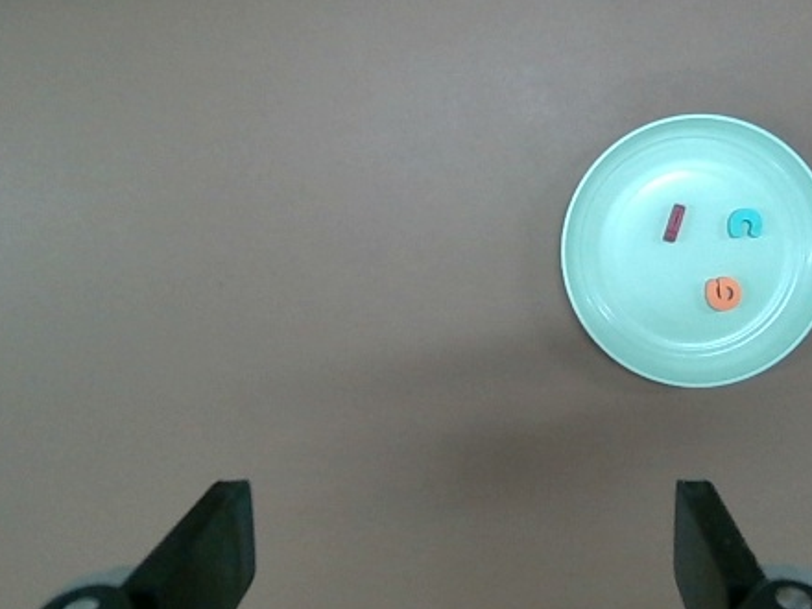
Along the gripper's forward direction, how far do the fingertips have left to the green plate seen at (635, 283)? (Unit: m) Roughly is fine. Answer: roughly 0.37 meters
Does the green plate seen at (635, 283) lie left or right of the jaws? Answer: right
